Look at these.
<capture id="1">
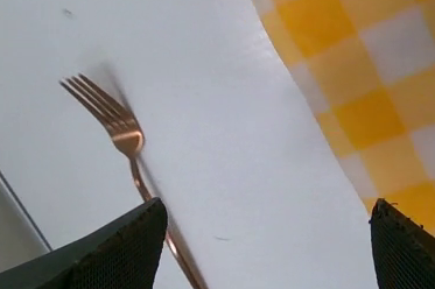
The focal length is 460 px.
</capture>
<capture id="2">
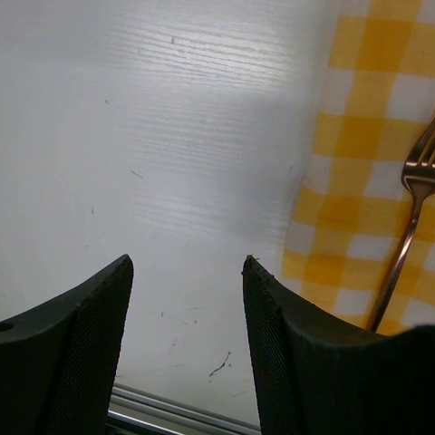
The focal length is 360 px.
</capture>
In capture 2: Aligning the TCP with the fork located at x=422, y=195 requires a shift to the right.
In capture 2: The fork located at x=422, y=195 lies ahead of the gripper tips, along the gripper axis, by 3.0 in.
